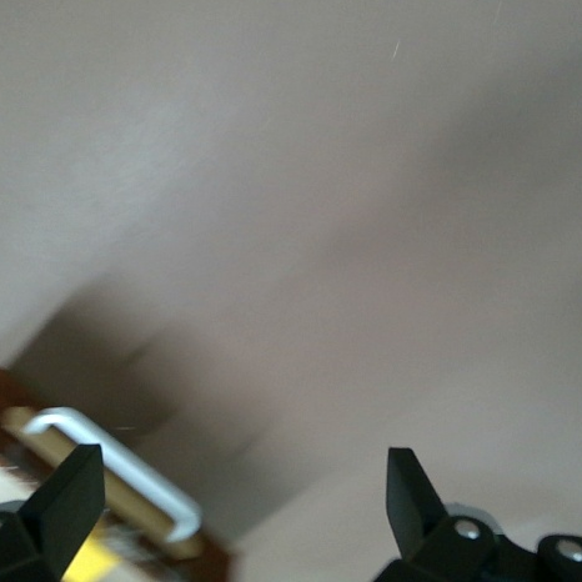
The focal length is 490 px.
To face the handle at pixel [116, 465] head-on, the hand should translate 0.13 m left and 0.12 m down.
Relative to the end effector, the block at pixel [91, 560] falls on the left.
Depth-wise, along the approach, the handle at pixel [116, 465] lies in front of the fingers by 0.23 m.
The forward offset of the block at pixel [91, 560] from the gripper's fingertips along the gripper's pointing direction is 0.24 m.
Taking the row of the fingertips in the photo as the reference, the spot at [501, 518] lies below it.
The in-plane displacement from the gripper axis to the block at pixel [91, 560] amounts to 0.16 m left and 0.21 m down.
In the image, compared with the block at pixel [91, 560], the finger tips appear higher.
